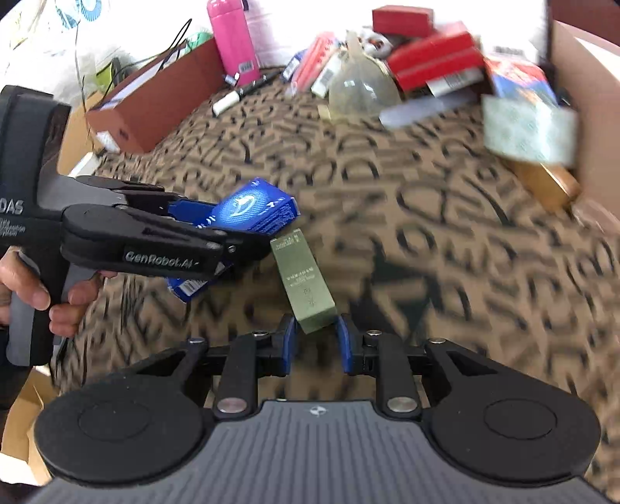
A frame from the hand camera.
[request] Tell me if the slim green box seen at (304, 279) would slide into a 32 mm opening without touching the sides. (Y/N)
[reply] Y
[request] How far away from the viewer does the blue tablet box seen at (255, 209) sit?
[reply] 206 mm
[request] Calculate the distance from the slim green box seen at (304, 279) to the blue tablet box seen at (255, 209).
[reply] 82 mm
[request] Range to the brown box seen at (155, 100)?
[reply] 370 mm
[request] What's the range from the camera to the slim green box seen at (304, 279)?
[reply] 149 mm
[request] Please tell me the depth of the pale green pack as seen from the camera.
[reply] 159 mm
